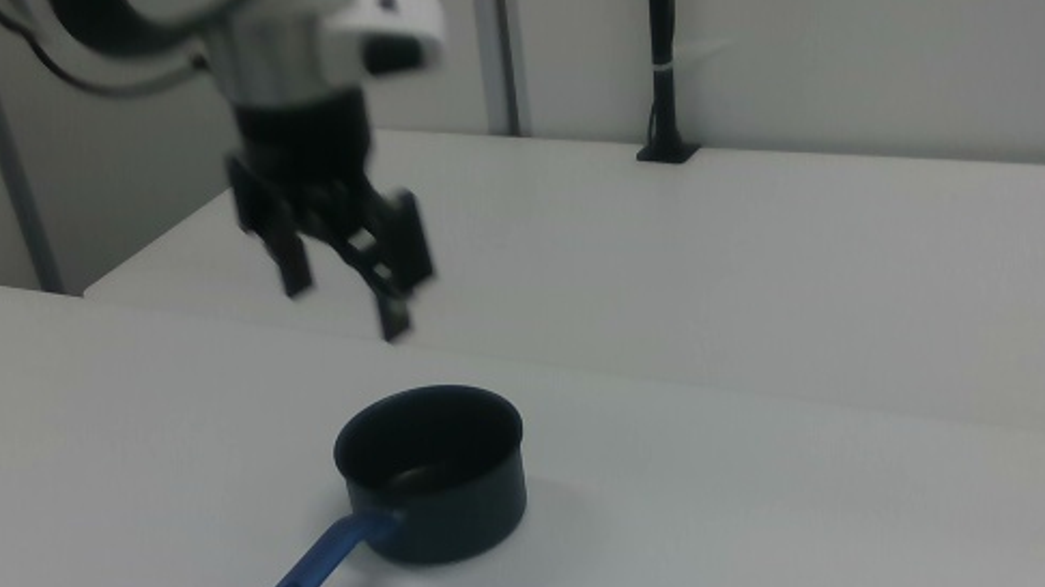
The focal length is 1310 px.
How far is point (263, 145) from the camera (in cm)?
72.7
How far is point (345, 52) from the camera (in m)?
0.690
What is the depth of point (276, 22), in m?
0.669
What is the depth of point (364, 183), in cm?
75.6
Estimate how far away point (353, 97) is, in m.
0.728
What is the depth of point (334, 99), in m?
0.720
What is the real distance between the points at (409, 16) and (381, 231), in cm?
11.8
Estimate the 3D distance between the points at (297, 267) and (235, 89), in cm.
17.1
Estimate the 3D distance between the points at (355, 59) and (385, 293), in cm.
14.3
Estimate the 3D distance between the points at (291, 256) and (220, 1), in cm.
24.2
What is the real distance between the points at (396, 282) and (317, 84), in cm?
12.4
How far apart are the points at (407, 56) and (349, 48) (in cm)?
3.2
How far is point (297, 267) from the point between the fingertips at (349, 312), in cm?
4.8
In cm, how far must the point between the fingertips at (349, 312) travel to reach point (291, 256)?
5.3
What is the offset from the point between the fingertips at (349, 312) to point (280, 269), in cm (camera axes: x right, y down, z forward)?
-4.5, -2.8, 0.4
